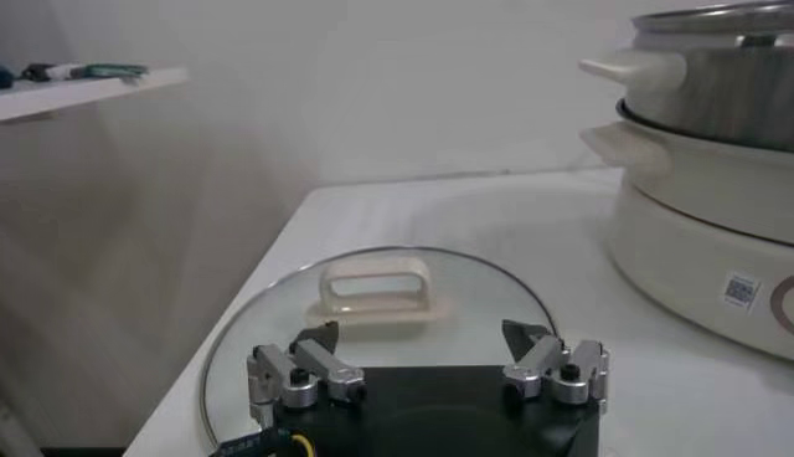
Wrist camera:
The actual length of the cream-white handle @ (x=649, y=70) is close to 3.1 in.
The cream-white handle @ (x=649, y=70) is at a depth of 10.7 in.
